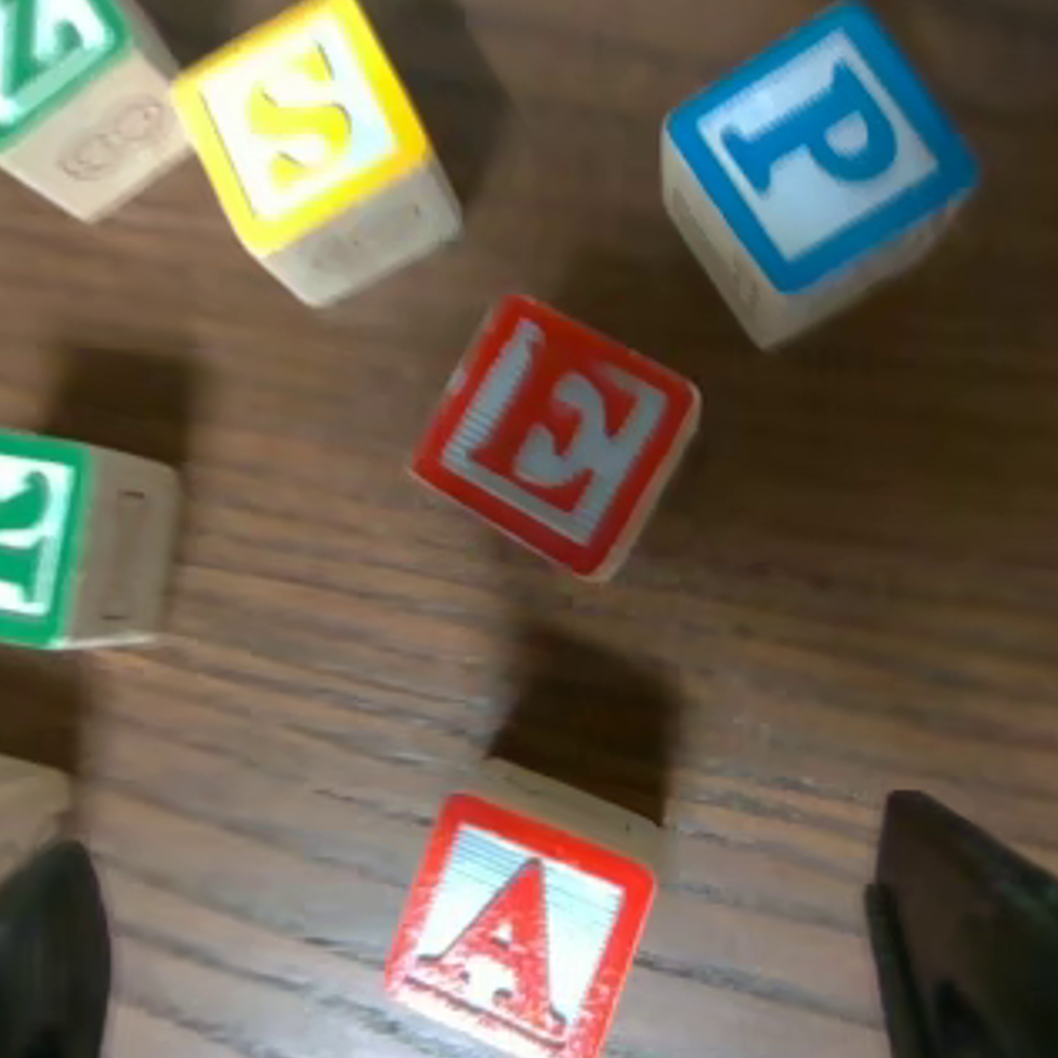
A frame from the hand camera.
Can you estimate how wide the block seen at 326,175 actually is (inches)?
1.2 in

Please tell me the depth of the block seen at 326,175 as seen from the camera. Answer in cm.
15.4 cm

